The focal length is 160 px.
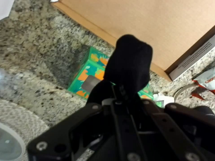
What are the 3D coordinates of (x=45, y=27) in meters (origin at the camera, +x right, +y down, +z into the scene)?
(-0.176, -0.151, 0.452)

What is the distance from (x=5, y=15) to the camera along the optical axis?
1.353 feet

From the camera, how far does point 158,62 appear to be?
1.700 ft

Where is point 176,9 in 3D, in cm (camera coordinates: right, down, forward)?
(17.2, -18.0, 42.8)

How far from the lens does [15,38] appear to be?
18.39 inches

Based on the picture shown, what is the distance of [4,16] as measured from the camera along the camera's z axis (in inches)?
16.16

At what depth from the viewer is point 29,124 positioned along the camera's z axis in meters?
0.513

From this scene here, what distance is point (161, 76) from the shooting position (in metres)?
0.502

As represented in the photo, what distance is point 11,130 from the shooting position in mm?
495

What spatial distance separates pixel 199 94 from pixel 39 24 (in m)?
0.562

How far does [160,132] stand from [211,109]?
2.144 ft

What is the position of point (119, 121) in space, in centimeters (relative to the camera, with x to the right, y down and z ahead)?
(0.7, 2.4, 9.7)

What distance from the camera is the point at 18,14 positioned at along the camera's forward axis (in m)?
0.428

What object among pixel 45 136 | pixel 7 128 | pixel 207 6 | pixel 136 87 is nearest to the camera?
pixel 45 136

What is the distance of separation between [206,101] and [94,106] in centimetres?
61.6

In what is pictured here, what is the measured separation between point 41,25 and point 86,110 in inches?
16.30

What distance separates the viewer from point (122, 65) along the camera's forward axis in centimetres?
14.1

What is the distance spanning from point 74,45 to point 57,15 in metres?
0.095

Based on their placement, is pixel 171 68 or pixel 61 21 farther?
pixel 171 68

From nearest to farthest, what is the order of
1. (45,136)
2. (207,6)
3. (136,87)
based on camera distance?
(45,136) → (136,87) → (207,6)

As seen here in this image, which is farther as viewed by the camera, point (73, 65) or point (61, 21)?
point (73, 65)

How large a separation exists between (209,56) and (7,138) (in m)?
0.684

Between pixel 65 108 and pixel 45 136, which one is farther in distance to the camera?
pixel 65 108
